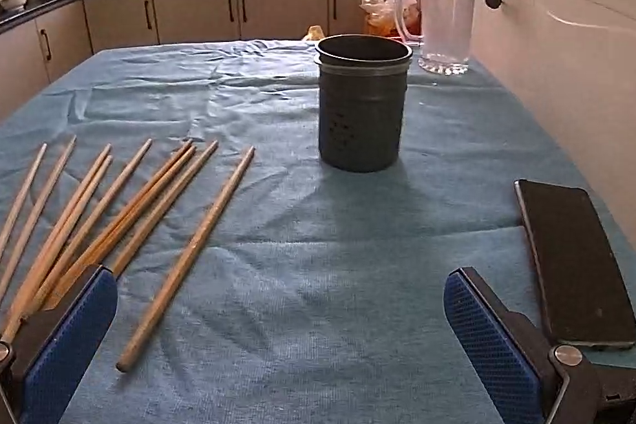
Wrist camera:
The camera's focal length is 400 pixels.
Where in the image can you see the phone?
(576, 264)
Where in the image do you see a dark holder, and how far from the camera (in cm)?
(362, 102), 30 centimetres
